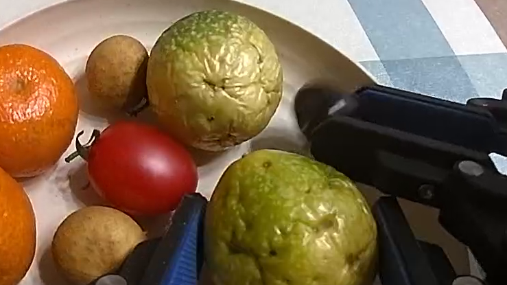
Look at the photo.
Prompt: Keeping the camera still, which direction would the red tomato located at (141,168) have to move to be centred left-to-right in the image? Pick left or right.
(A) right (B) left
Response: A

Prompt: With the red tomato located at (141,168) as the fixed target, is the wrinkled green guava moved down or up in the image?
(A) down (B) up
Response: A

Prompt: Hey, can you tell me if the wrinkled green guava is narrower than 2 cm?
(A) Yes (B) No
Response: B

